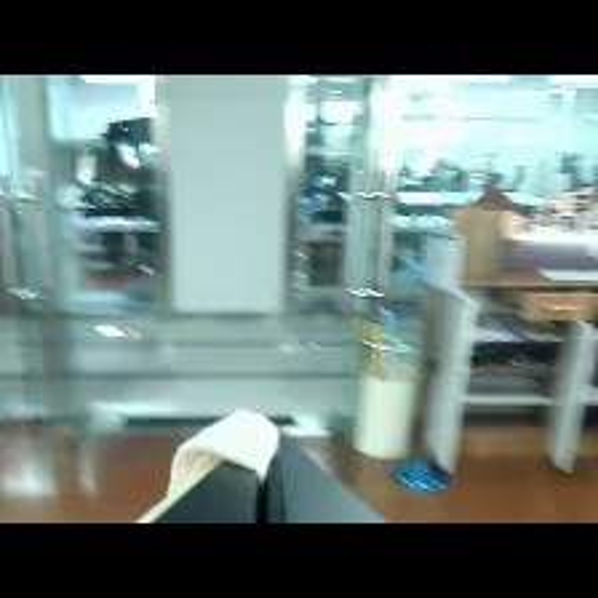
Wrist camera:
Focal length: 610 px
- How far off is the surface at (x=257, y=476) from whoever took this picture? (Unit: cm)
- 16.1 cm
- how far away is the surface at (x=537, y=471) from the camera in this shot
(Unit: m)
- 1.365 m
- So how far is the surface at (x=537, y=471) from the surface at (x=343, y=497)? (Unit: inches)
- 54.6 in
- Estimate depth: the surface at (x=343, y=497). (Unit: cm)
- 14.5 cm
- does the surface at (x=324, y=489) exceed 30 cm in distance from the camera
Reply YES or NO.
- NO
